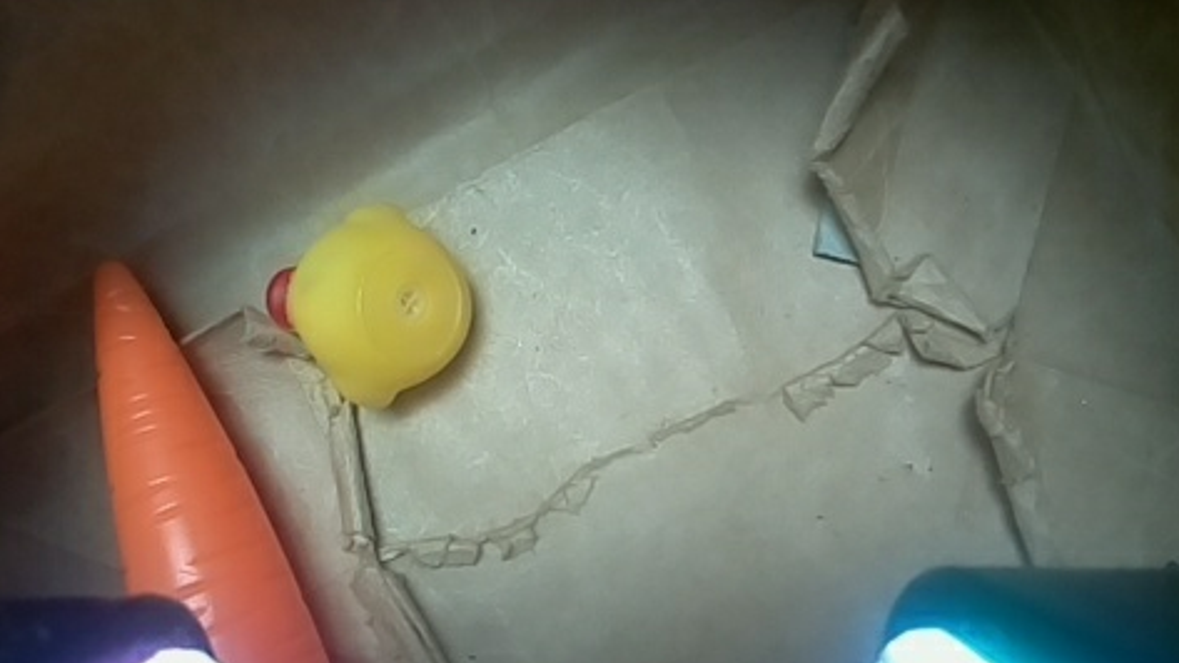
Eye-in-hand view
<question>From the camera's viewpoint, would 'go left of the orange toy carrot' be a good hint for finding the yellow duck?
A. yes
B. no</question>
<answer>B</answer>
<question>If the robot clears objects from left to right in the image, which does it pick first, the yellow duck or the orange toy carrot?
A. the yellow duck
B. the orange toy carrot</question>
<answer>B</answer>
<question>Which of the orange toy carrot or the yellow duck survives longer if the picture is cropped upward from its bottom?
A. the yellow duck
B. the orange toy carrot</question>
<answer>A</answer>
